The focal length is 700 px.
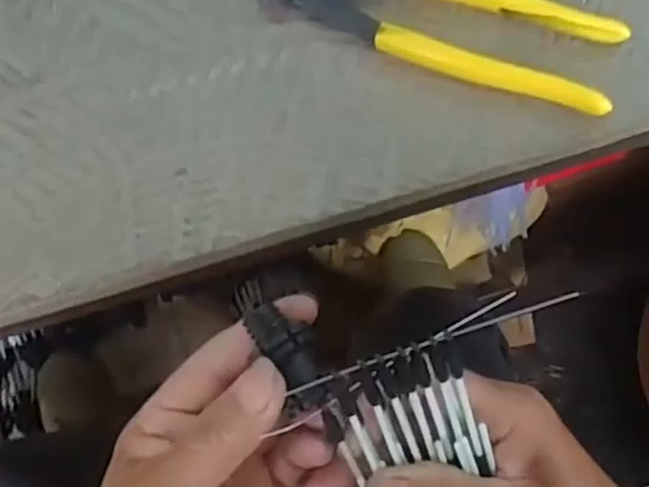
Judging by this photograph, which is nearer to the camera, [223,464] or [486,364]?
[223,464]

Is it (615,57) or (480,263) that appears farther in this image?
(480,263)

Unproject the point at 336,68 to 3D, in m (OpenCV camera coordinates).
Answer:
(0.006, -0.078, 0.319)

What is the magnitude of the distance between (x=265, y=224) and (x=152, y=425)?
0.303ft

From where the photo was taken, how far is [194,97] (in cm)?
31.8

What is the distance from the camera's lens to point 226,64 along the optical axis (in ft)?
1.058

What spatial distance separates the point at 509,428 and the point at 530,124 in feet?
0.446

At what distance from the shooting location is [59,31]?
332mm

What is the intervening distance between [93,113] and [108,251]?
2.56 inches

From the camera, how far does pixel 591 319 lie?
1045 millimetres

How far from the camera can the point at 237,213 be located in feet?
0.979

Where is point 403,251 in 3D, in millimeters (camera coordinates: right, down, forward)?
(107, 11, 938)

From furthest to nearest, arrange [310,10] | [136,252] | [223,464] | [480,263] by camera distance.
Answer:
[480,263] → [310,10] → [136,252] → [223,464]

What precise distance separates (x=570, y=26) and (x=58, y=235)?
24.0 centimetres

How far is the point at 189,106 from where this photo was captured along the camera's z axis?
31.6 cm

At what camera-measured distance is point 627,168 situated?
100.2 cm

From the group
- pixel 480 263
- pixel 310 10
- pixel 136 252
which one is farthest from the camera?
pixel 480 263

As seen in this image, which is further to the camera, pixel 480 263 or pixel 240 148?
pixel 480 263

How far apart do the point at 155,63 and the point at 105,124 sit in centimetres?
3.6

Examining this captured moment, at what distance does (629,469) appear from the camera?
0.986m

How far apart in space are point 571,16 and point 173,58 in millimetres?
180

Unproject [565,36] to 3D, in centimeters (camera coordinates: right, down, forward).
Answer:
(11.0, -9.4, 31.8)

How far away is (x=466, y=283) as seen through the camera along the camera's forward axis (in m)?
0.965
